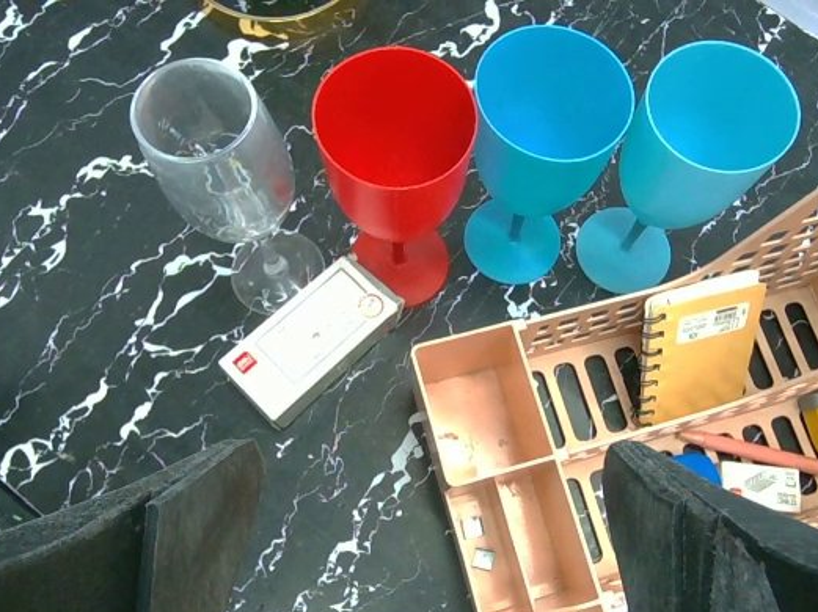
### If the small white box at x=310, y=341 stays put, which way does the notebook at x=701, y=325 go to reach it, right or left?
left

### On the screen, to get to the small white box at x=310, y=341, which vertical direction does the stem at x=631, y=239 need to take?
down

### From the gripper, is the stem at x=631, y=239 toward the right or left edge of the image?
right

